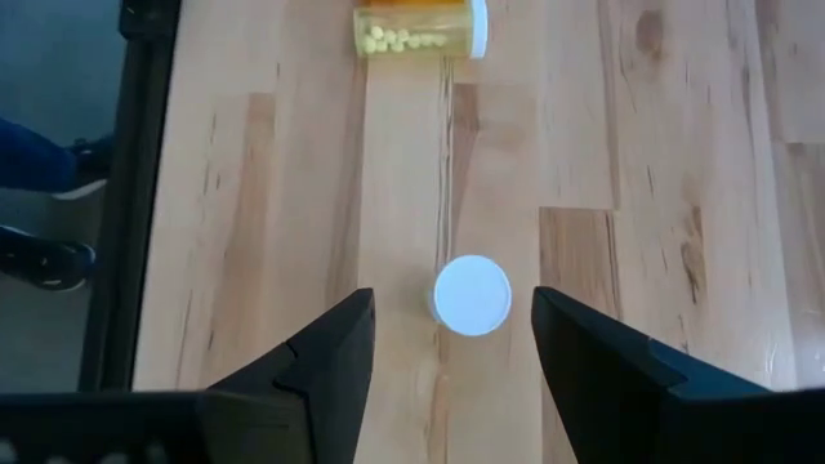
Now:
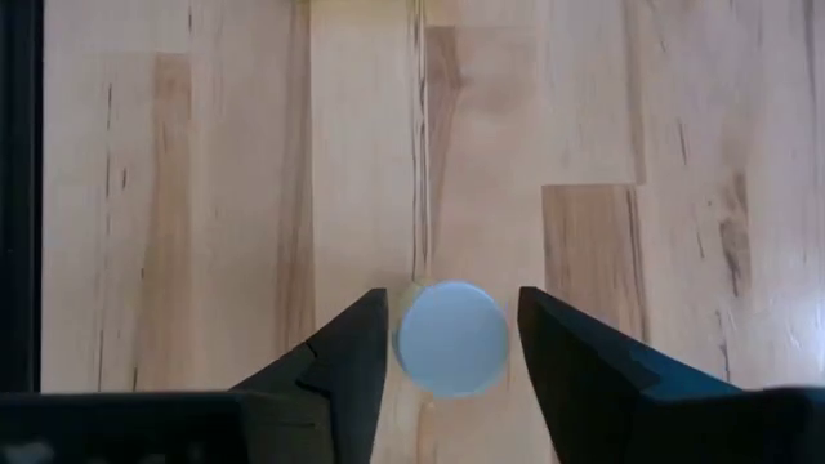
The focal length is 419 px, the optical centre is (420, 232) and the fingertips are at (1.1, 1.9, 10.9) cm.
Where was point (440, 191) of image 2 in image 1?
[459, 207]
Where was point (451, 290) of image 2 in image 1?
[471, 260]
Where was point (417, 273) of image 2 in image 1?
[438, 268]
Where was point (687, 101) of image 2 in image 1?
[654, 149]
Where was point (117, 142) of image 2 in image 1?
[216, 154]
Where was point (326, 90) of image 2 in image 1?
[376, 126]
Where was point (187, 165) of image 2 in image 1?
[267, 174]
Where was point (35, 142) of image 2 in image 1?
[156, 151]
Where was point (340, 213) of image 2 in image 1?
[381, 217]
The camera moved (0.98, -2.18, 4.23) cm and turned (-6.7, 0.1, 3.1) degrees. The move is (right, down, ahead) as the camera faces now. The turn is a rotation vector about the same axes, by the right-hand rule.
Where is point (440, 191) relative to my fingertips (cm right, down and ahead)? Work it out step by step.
Match in image 1: (459, 207)
Lens distortion: small
Without the rotation = (459, 207) rotated by (6.7, -0.1, -3.1) degrees = (456, 155)
Parallax in y = 155 - 191 = -36 px
Pixels from centre = 155 - 232 = -77 px
Depth = (focal length × move down - pixels from centre × move ahead) / parallax = (419 × (-2.18) - (-77) × 4.23) / (-36) = (-913.42 - (-325.71)) / (-36) = -587.71 / (-36) = 16.3 cm
Right of the camera = (x - centre x) × depth / focal length = (440 - 420) × 16.3 / 419 = 0.8 cm
Down from the camera = (y - centre y) × depth / focal length = (191 - 232) × 16.3 / 419 = -1.6 cm
Offset = (right, down, depth) - fingertips = (0.8, -1.6, 16.3) - (1.1, 1.9, 10.9) = (-0.3, -3.5, 5.4) cm
Is that point where the fingertips would close? no
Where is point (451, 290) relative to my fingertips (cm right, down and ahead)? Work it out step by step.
Match in image 1: (471, 260)
Lens distortion: small
Without the rotation = (471, 260) rotated by (6.7, -0.1, -3.1) degrees = (470, 208)
Parallax in y = 208 - 290 = -82 px
Pixels from centre = 208 - 232 = -24 px
Depth = (focal length × move down - pixels from centre × move ahead) / parallax = (419 × (-2.18) - (-24) × 4.23) / (-82) = (-913.42 - (-101.52)) / (-82) = -811.9 / (-82) = 9.9 cm
Right of the camera = (x - centre x) × depth / focal length = (451 - 420) × 9.9 / 419 = 0.7 cm
Down from the camera = (y - centre y) × depth / focal length = (290 - 232) × 9.9 / 419 = 1.4 cm
Offset = (right, down, depth) - fingertips = (0.7, 1.4, 9.9) - (1.1, 1.9, 10.9) = (-0.4, -0.5, -1.0) cm
Is that point where the fingertips would close? yes
